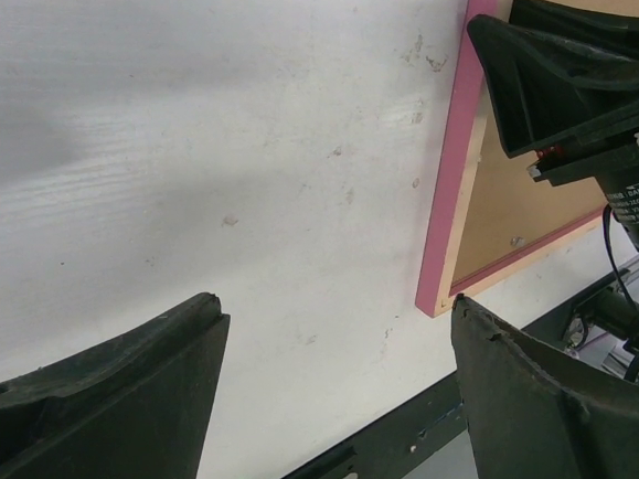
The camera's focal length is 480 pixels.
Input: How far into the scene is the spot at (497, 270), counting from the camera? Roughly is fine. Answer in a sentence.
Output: The spot at (497, 270) is at a depth of 42 centimetres.
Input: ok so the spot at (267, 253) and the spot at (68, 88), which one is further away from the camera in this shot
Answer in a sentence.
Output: Of the spot at (267, 253) and the spot at (68, 88), the one with the larger depth is the spot at (267, 253).
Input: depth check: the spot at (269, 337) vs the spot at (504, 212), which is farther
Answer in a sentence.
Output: Of the two, the spot at (269, 337) and the spot at (504, 212), the farther is the spot at (504, 212).
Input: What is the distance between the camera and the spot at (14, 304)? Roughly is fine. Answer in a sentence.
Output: The picture puts the spot at (14, 304) at a depth of 20 centimetres.
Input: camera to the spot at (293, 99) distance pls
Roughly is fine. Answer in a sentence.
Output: Along the camera's viewing axis, the spot at (293, 99) is 23 centimetres out.
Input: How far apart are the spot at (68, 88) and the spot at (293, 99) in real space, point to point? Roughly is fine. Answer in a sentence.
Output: The distance separating the spot at (68, 88) and the spot at (293, 99) is roughly 10 centimetres.
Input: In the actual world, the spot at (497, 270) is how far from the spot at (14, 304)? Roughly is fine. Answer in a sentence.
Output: As the crow flies, the spot at (497, 270) to the spot at (14, 304) is 36 centimetres.
